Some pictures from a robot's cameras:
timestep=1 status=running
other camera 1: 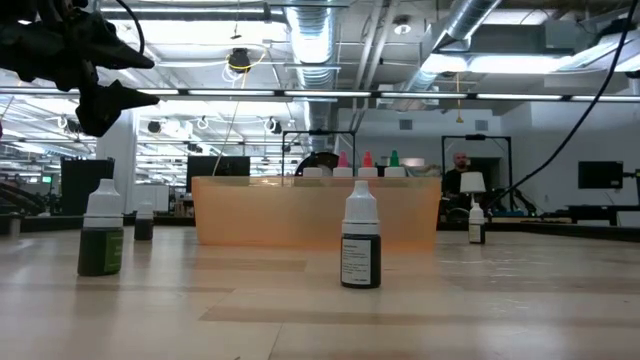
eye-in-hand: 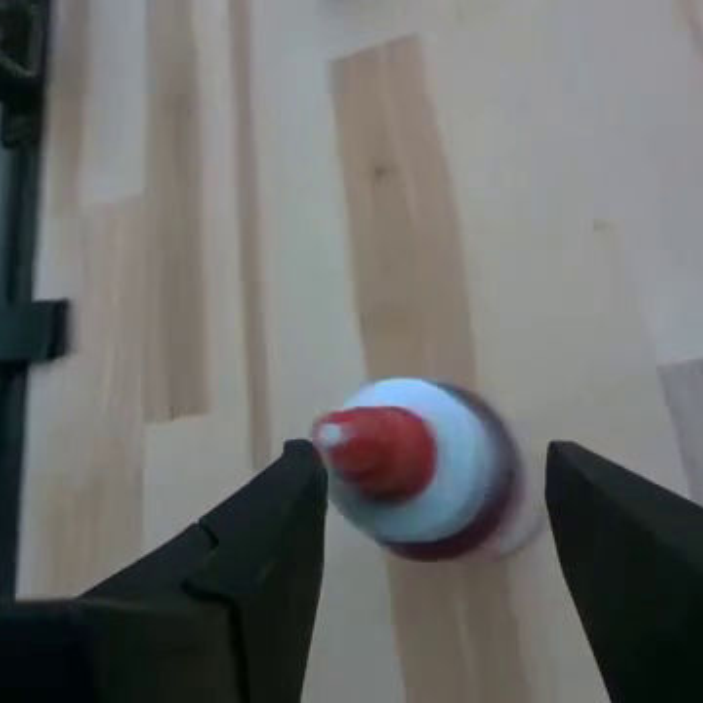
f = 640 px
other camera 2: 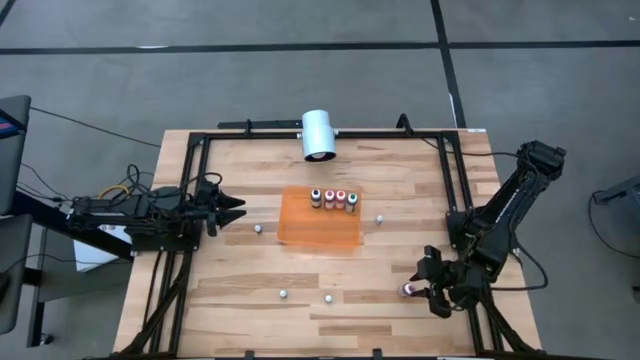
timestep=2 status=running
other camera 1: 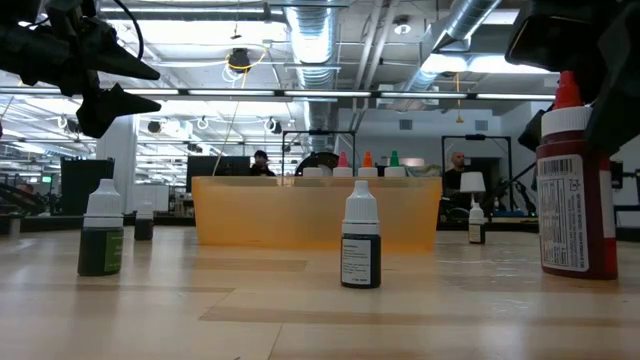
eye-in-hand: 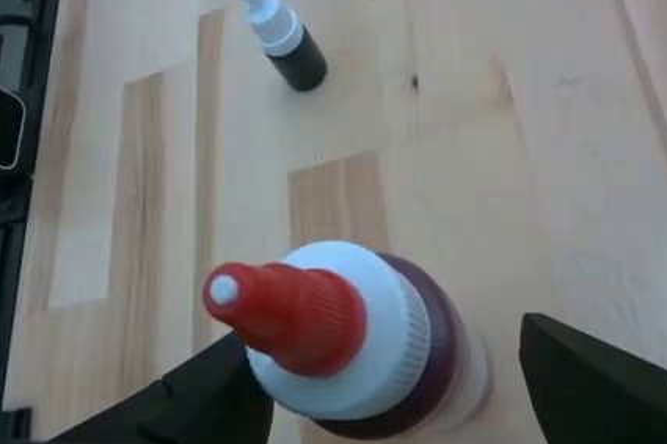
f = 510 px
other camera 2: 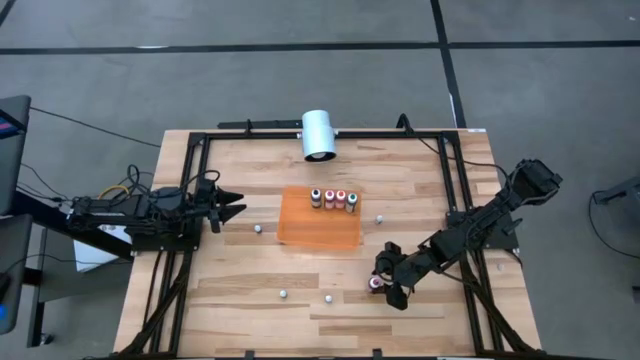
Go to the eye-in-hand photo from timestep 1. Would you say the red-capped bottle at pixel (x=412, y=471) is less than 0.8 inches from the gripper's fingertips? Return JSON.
{"value": true}
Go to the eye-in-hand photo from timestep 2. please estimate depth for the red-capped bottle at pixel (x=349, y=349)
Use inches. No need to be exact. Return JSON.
{"value_in": 3}
